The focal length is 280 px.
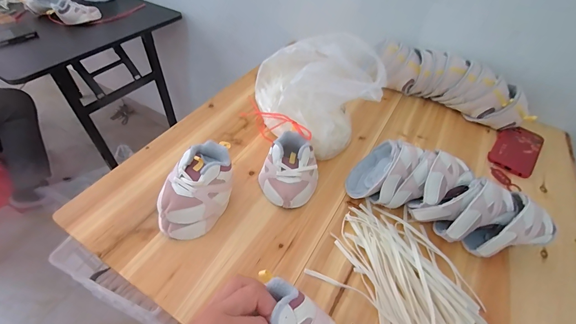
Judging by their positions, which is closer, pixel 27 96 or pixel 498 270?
pixel 498 270

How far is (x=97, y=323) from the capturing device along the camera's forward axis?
1110mm

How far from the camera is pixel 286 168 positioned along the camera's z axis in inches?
19.43

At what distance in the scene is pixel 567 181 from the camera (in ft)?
1.870

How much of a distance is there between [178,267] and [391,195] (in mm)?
342

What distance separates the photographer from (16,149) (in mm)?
1216

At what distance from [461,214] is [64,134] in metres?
1.995

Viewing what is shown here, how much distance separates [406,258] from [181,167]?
0.360 m

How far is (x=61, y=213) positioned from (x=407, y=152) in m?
0.573

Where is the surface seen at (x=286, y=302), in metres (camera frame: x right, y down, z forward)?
(-0.001, 0.131, 0.266)

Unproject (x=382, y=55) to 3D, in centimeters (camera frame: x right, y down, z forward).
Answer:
(23.3, -26.1, 69.9)

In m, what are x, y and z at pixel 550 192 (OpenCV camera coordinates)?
(0.510, 0.059, 0.553)

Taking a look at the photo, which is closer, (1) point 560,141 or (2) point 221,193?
(2) point 221,193

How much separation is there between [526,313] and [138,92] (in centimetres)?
214.0

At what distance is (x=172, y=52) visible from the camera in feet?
4.116

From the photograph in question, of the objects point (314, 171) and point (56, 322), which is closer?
point (314, 171)

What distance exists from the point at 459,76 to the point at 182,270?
69.3cm

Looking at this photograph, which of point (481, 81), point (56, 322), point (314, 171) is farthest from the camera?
point (56, 322)

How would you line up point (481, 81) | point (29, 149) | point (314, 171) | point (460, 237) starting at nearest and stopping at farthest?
1. point (460, 237)
2. point (314, 171)
3. point (481, 81)
4. point (29, 149)

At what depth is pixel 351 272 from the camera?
0.415m

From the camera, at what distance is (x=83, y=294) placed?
1.103 metres

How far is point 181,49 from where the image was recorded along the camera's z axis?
128.2 cm

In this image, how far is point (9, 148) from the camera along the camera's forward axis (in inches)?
47.27
